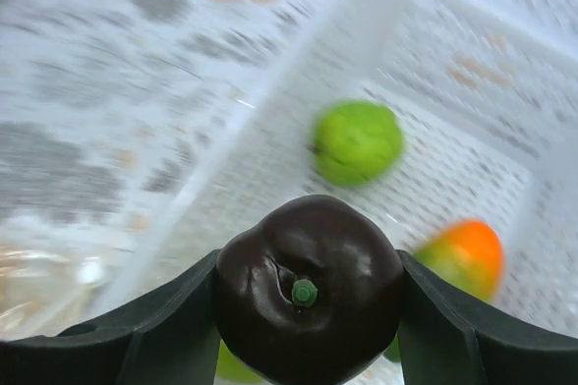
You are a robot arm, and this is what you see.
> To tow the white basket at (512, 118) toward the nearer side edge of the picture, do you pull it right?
Yes
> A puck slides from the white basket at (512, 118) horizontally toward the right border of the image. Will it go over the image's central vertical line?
No
